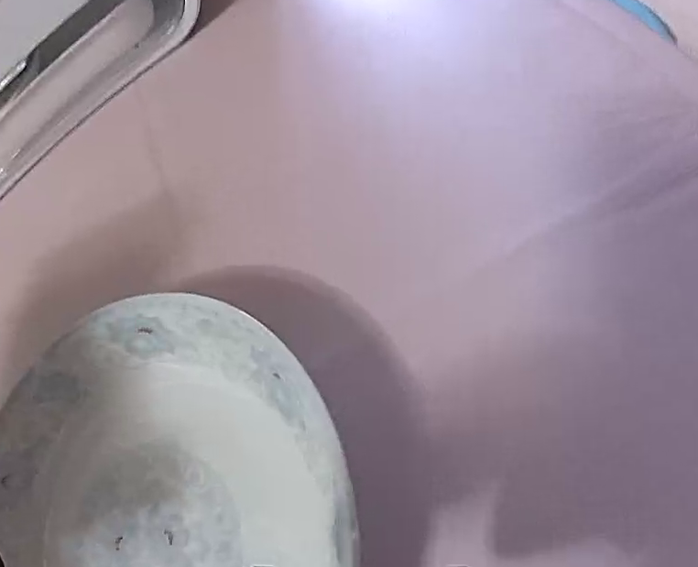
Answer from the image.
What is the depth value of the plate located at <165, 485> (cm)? 17.3 cm
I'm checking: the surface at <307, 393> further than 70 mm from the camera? Yes
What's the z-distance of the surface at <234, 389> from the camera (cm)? 17.4 cm
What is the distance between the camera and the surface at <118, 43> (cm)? 30.9 cm
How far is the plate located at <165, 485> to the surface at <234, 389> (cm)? 4.2 cm
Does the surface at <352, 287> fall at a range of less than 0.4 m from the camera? Yes
